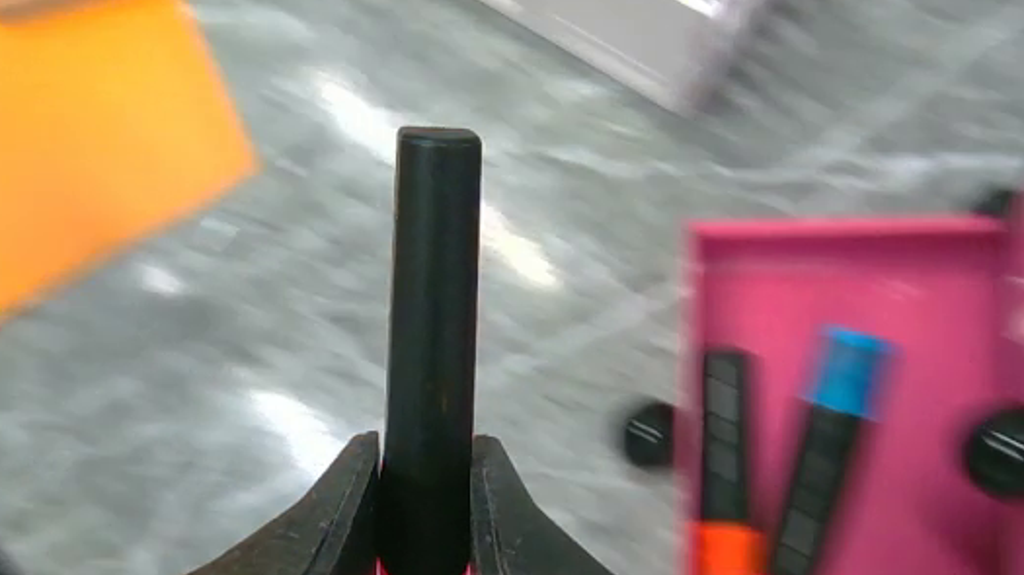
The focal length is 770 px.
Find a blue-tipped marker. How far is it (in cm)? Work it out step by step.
Position in the image: (843, 400)
Edge pixels: (799, 452), (853, 466)
Size in the image = √((853 − 799)² + (466 − 452)²) = 56 px
True size ≈ 2.1 cm
Distance from the camera = focal length × true size ÷ size in the image = 770 × 2.1 ÷ 56 = 28.9 cm
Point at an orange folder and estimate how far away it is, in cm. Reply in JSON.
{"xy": [16, 149], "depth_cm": 41.7}
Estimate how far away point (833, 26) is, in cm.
34.2
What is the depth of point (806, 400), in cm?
31.6
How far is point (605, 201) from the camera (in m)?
0.355
